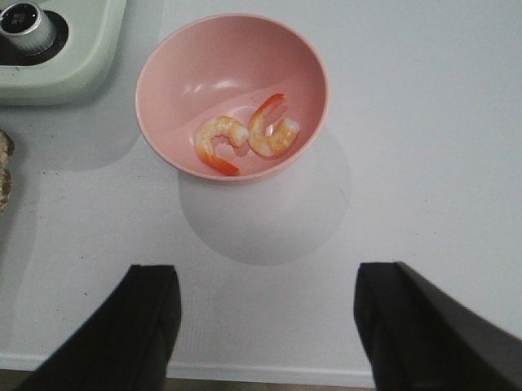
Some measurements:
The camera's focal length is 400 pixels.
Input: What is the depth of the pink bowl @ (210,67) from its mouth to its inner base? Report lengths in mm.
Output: 52
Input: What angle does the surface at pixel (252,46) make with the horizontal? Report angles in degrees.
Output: 66
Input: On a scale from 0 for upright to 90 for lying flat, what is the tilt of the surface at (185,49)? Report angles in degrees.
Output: 27
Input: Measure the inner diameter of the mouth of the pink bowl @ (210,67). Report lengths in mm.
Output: 127
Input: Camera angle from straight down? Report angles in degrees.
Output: 20
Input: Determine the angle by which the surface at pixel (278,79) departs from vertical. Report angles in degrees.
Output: 33
